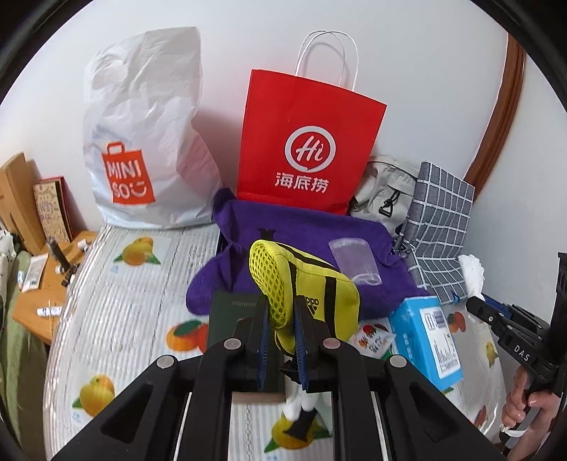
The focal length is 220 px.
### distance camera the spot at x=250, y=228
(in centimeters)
39.3 cm

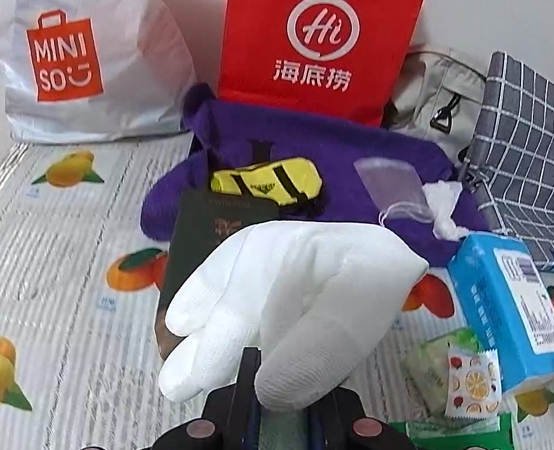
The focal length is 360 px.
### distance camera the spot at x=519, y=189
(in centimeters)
47.5 cm

